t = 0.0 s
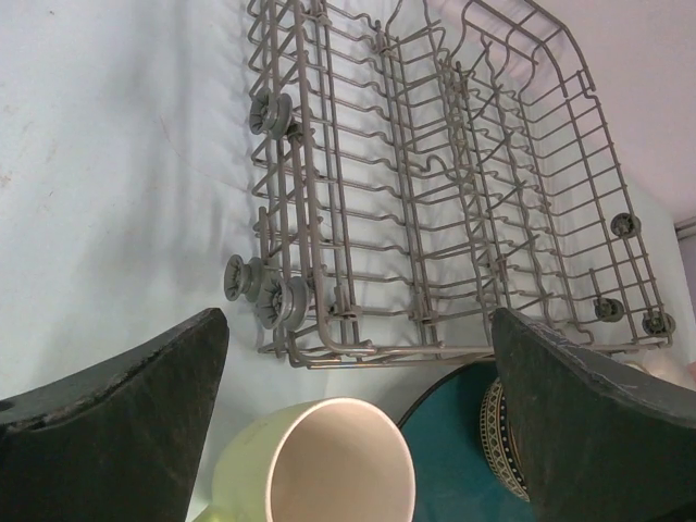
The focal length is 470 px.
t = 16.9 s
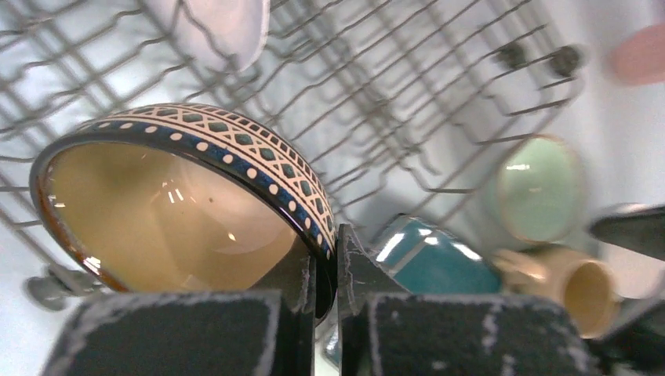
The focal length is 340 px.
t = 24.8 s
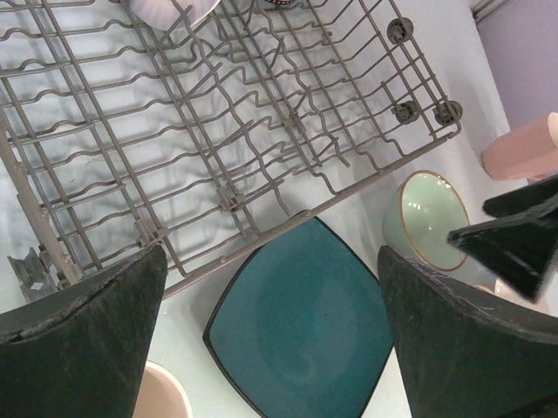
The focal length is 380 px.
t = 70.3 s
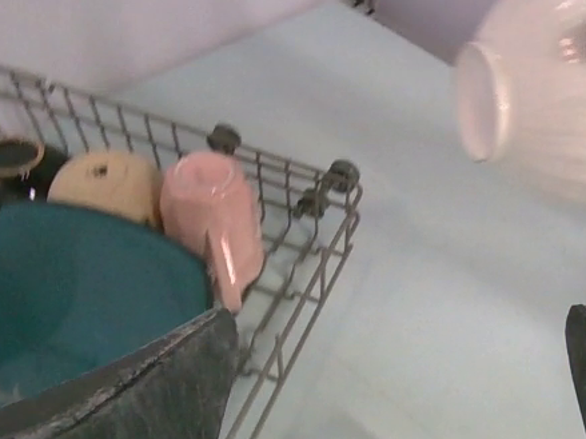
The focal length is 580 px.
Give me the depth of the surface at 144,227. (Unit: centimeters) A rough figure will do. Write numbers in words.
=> Forty-one centimetres.
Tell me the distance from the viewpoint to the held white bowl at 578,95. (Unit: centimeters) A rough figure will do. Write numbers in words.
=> Twenty-one centimetres.
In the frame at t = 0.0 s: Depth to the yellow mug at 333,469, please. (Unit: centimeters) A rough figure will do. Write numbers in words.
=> Twenty-seven centimetres.
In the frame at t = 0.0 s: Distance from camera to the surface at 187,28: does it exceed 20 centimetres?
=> Yes.
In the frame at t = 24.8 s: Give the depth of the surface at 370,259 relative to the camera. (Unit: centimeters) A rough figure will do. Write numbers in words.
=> Forty-five centimetres.
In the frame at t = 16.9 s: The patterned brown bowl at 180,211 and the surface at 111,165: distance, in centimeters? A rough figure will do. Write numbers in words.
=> Four centimetres.
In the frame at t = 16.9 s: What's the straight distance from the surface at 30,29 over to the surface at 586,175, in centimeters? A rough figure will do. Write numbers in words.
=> Sixty-five centimetres.
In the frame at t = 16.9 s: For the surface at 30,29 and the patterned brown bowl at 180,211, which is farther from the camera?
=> The surface at 30,29.
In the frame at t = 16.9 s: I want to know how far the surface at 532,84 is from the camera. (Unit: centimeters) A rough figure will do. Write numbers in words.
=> Forty-four centimetres.
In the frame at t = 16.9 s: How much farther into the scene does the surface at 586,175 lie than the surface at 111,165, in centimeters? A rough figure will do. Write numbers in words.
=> Thirty-four centimetres.
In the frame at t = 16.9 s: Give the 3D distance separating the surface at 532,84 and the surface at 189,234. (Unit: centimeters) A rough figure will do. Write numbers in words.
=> Forty-seven centimetres.
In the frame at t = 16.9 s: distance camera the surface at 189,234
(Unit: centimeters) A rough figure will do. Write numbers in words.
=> Sixteen centimetres.
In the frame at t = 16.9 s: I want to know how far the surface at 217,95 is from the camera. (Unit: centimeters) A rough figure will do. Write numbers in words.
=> Thirty-two centimetres.
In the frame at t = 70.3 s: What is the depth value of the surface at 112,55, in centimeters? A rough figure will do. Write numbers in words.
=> Seventy-two centimetres.
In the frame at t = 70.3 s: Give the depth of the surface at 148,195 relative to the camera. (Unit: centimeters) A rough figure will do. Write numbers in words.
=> Fifty-two centimetres.
